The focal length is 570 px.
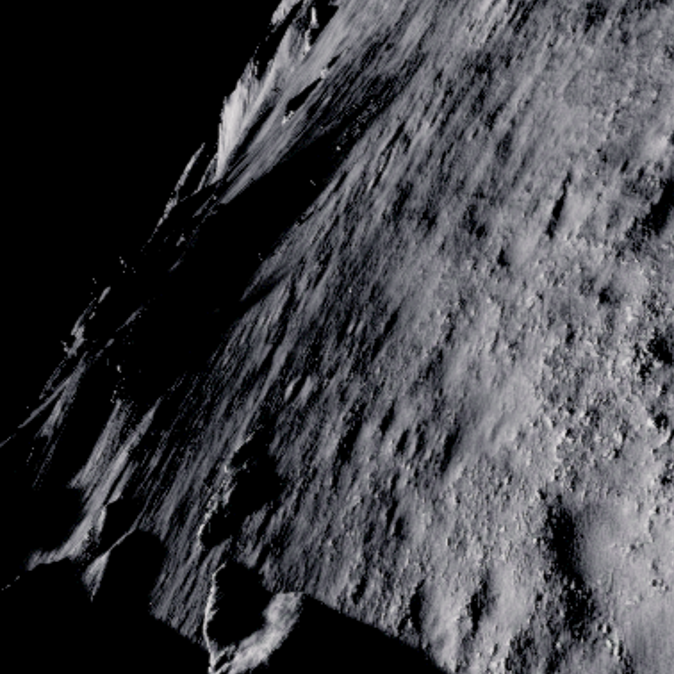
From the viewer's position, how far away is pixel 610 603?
4649mm

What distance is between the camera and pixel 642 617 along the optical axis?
171 inches

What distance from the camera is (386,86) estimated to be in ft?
83.8

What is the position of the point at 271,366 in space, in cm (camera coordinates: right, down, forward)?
(-176, 90, 1599)

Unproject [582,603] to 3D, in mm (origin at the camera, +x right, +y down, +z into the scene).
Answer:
(2277, 2481, 4870)

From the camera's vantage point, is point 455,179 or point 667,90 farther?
point 455,179

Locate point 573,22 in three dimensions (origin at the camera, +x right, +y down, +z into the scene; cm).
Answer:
(513, -668, 1288)

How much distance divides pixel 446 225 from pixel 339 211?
25.9ft

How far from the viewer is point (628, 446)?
5451 millimetres

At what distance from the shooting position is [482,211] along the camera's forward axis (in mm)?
11234

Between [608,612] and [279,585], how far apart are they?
6008 mm

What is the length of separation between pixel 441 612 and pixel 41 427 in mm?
38741

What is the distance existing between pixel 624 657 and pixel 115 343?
3136 cm

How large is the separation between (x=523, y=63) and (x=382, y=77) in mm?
14787

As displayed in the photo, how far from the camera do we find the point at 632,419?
5.60 metres

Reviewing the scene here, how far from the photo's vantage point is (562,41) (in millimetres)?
12745

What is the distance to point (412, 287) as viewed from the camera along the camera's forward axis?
11.8m

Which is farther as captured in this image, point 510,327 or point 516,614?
point 510,327

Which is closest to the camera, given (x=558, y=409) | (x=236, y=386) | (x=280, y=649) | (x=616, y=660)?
(x=616, y=660)

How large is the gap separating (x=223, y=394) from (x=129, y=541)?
16.5ft

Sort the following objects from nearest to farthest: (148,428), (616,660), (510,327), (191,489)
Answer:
1. (616,660)
2. (510,327)
3. (191,489)
4. (148,428)

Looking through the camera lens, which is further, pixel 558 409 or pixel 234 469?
pixel 234 469

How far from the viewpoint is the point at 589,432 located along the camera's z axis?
19.6 ft
